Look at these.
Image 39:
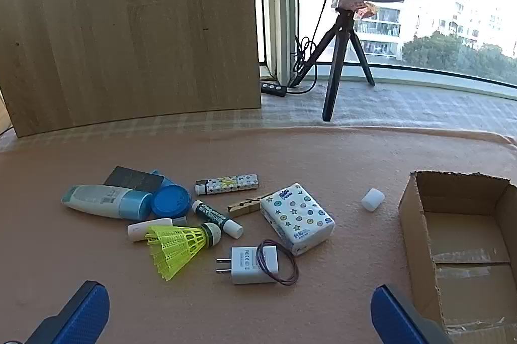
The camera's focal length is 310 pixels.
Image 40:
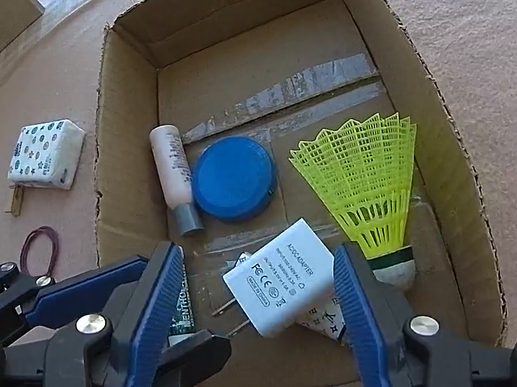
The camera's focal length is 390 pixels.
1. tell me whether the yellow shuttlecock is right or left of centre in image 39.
left
